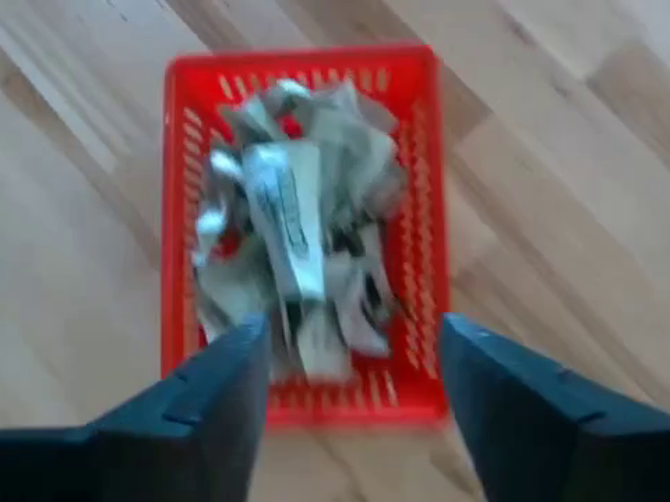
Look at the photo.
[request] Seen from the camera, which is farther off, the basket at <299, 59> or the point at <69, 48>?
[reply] The point at <69, 48>
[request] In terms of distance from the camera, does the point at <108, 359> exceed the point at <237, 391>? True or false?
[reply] True
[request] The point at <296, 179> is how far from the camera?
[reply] About 178 millimetres
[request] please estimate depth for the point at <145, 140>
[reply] About 246 millimetres
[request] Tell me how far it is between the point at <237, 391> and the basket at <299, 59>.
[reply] About 155 millimetres
